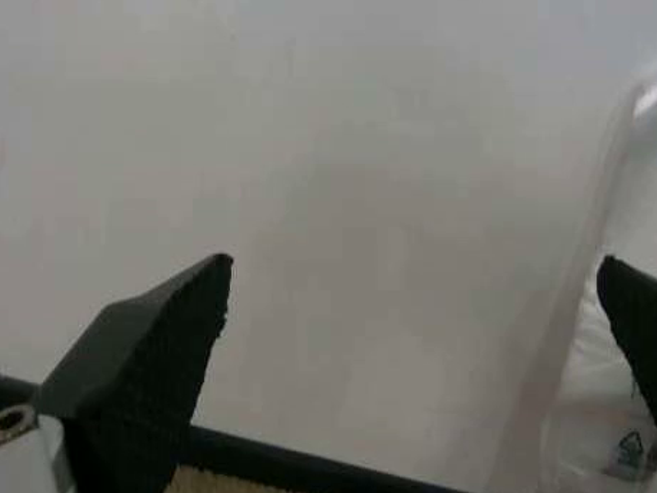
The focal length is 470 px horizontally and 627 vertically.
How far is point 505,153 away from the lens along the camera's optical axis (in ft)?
1.22

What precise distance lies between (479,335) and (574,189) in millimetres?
137

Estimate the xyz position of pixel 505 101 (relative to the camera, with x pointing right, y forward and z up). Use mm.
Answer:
(138, 356, 85)

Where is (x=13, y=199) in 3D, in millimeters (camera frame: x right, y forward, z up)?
(-286, 454, 32)

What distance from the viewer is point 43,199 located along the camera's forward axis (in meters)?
0.45

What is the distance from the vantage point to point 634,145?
33.9cm

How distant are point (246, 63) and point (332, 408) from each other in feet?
0.93

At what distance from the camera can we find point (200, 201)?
1.407 ft

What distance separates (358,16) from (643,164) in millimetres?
233

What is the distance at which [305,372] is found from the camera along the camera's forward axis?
0.49 meters

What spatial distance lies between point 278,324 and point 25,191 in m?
0.24

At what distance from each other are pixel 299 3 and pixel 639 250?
29.9cm

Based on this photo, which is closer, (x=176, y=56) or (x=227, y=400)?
(x=176, y=56)

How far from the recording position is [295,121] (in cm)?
38.7

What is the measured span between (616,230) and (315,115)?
252 millimetres

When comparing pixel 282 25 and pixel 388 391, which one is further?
pixel 388 391

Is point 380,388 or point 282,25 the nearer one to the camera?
point 282,25

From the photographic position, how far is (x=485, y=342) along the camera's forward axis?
44.8 centimetres

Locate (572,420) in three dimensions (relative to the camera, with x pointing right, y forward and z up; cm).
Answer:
(21.5, 38.7, -11.5)

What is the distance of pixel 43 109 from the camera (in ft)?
1.36

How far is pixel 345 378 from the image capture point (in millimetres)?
490
